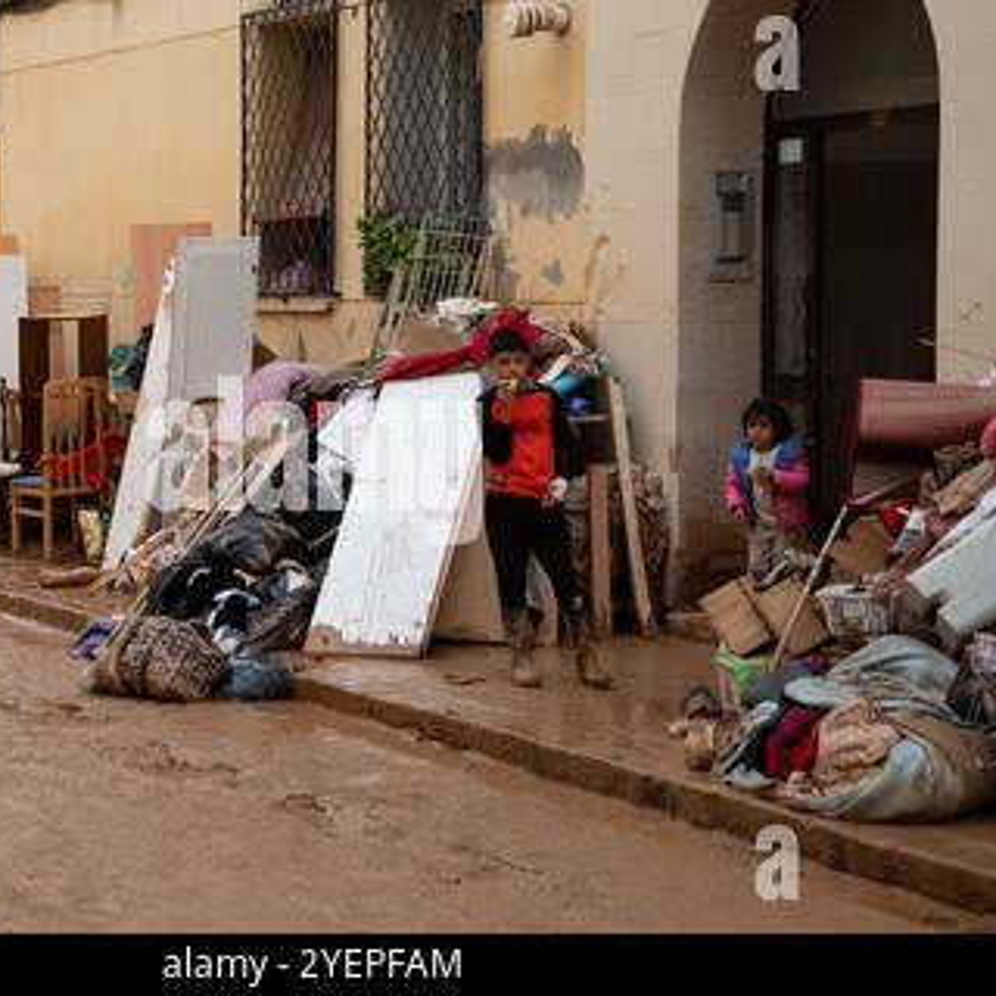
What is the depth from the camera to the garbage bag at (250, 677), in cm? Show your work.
Edge pixels: (216, 690), (295, 690)
Actual size across the view ≈ 37.0 cm
Size in the image = 295 − 216 = 79 px
Focal length ≈ 2380 px
Distance from the camera = focal length × actual size / size in the image = 2380 × 37.0 / 79 = 1114.7 cm
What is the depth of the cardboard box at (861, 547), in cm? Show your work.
Edge pixels: (860, 517), (860, 579)
Actual size across the view ≈ 25.1 cm
Size in the image = 579 − 517 = 62 px
Distance from the camera = focal length × actual size / size in the image = 2380 × 25.1 / 62 = 963.5 cm
